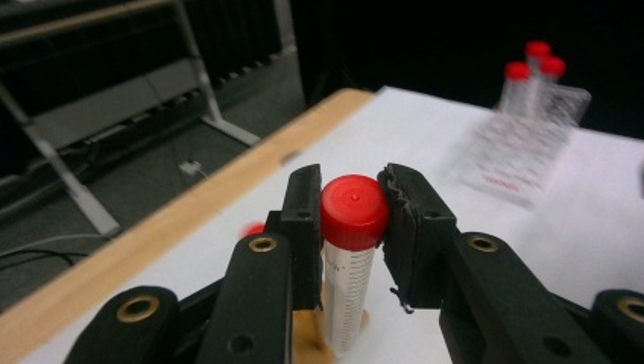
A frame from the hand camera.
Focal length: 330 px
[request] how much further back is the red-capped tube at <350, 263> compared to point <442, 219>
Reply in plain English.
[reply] Something like 1.0 inches.
